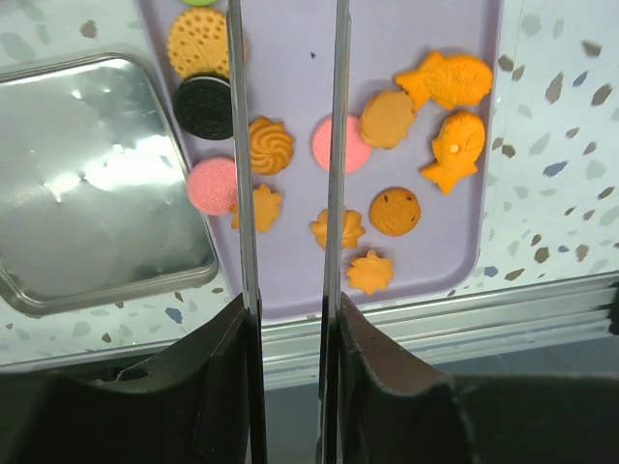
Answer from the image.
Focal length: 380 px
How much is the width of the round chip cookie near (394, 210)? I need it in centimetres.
Approximately 4.0 centimetres.
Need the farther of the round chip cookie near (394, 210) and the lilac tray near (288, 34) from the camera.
The round chip cookie is the more distant one.
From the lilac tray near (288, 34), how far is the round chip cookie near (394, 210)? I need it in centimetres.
Estimated: 14.9 centimetres.
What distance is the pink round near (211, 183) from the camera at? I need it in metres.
The depth is 0.271 metres.
